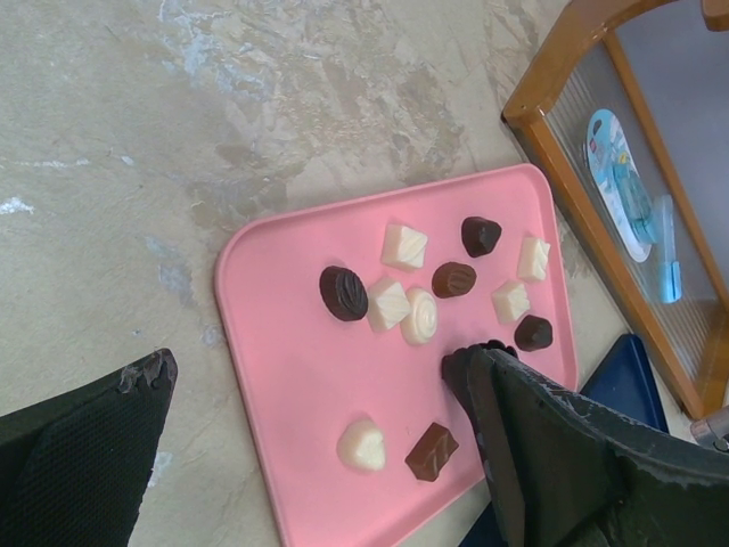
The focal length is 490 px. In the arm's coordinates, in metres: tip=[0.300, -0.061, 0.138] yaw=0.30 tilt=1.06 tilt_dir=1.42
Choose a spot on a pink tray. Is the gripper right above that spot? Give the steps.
Pink tray: pixel (328, 373)
Where the gripper would land: (189, 340)
Gap right in the image ≈ 0.084 m
Gap up in the image ≈ -0.022 m
Image right, in the arm's axes = (cos(yaw), sin(yaw)) = (cos(0.30), sin(0.30)) = (0.955, 0.296)
Image up, in the arm's axes = (-sin(yaw), cos(yaw)) = (-0.296, 0.955)
Move = gap right × image right + gap up × image up = 0.084 × (0.955, 0.296) + (-0.022) × (-0.296, 0.955) = (0.087, 0.004) m
New position = tip + move = (0.300, -0.061) + (0.087, 0.004) = (0.387, -0.057) m
Distance to move = √(0.087² + 0.004²) = 0.087 m
Lined up (within 0.02 m)? 0.087 ≥ 0.02, so no
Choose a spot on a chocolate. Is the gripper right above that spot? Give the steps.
Chocolate: pixel (436, 447)
Where the gripper would land: (189, 340)
Gap right in the image ≈ 0.165 m
Gap up in the image ≈ -0.076 m
Image right, in the arm's axes = (cos(yaw), sin(yaw)) = (cos(0.30), sin(0.30)) = (0.955, 0.296)
Image up, in the arm's axes = (-sin(yaw), cos(yaw)) = (-0.296, 0.955)
Move = gap right × image right + gap up × image up = 0.165 × (0.955, 0.296) + (-0.076) × (-0.296, 0.955) = (0.180, -0.024) m
New position = tip + move = (0.300, -0.061) + (0.180, -0.024) = (0.480, -0.085) m
Distance to move = √(0.180² + (-0.024)²) = 0.182 m
Lined up (within 0.02 m)? 0.182 ≥ 0.02, so no
